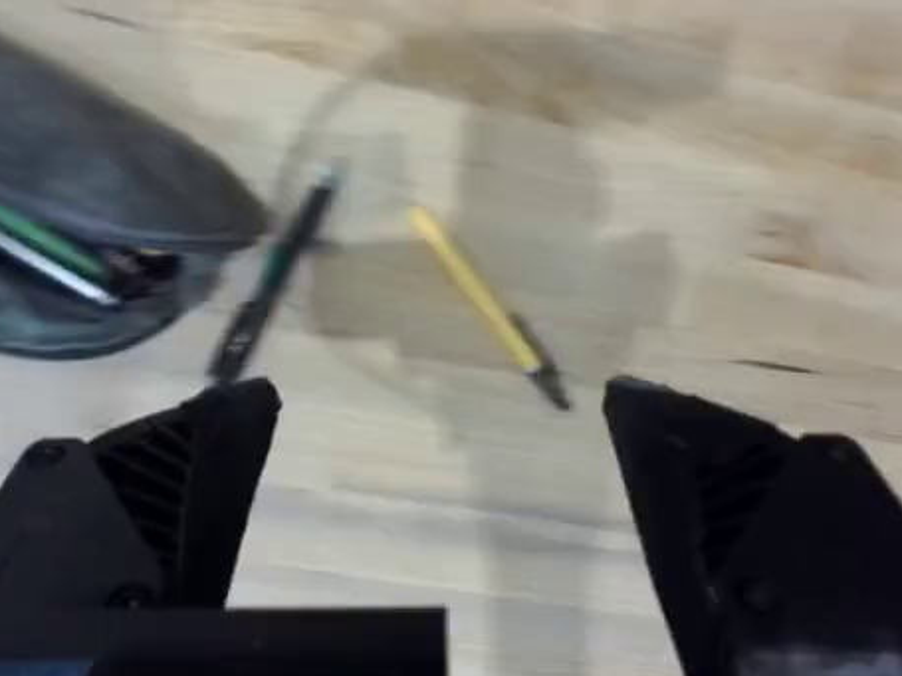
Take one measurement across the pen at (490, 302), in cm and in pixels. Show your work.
Actual span ≈ 14.3 cm
Opposite edges: (416, 207), (570, 406)
Span in pixels = √((570 − 416)² + (406 − 207)²) = 252 px
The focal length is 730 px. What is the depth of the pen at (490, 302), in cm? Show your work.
Depth = focal length × actual span ÷ span in pixels = 730 × 14.3 ÷ 252 = 41.4 cm
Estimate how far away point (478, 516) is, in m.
0.44
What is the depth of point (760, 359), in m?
0.42
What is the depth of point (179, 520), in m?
0.15
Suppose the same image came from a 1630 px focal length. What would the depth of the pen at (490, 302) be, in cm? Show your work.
Depth = focal length × actual span ÷ span in pixels = 1630 × 14.3 ÷ 252 = 92.5 cm
